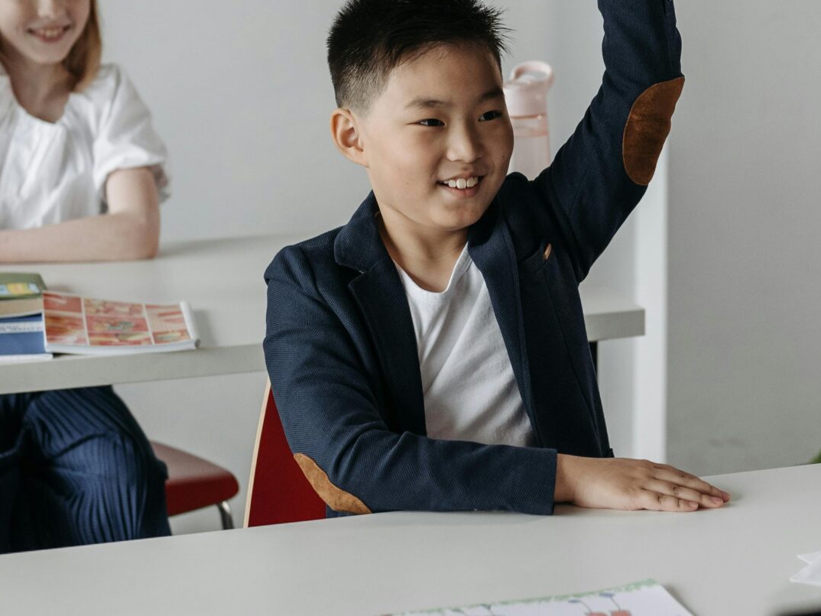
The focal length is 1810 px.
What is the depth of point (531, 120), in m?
2.754
